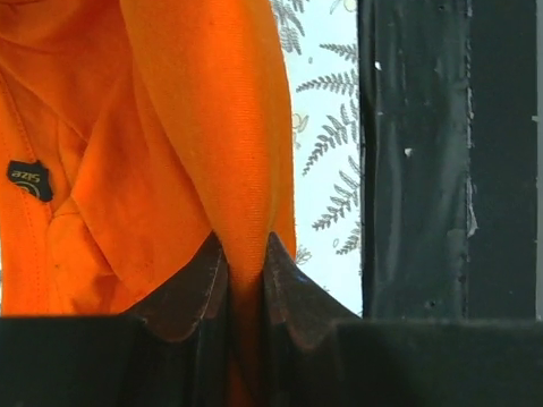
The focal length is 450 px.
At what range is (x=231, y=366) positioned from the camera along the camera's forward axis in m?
0.104

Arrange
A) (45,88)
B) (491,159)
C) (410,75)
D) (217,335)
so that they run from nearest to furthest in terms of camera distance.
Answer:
1. (217,335)
2. (45,88)
3. (410,75)
4. (491,159)

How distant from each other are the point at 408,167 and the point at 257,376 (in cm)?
18.3

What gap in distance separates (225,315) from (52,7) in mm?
145

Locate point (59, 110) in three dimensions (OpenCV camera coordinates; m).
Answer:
(-0.086, -0.038, 0.175)

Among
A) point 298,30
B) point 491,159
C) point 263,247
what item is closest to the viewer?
point 263,247

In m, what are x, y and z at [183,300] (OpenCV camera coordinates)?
(-0.017, 0.019, 0.086)

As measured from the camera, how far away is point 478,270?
10.86 inches

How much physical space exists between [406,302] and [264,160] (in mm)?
178

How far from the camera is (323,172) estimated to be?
236mm

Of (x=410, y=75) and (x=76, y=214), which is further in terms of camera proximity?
(x=410, y=75)

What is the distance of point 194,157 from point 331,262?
0.141m

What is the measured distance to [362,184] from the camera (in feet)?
0.807

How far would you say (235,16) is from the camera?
10.8 cm

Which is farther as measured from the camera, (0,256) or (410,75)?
(410,75)

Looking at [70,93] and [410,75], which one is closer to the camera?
[70,93]

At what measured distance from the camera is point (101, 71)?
0.580ft

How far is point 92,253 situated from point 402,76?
0.190m

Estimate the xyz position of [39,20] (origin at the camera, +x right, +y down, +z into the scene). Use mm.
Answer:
(-92, -72, 167)

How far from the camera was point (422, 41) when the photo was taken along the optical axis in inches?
10.11

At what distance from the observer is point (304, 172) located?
0.232 meters

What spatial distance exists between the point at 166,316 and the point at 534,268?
0.286 m

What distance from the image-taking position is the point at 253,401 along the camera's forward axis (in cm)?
10.4
